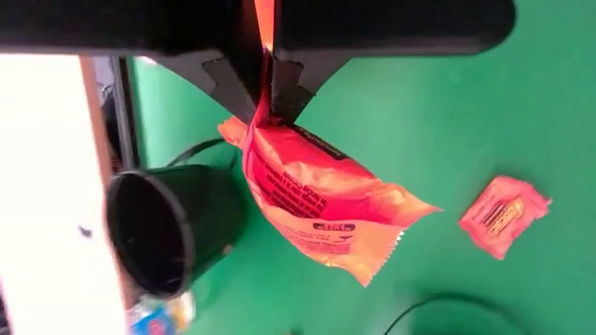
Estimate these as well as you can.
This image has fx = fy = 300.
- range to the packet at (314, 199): 91 mm.
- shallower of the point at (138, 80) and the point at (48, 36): The point at (48, 36).
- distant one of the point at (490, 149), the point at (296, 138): The point at (490, 149).
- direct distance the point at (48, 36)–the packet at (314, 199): 70 mm.
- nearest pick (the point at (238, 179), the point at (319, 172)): The point at (319, 172).
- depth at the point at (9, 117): 742 mm.
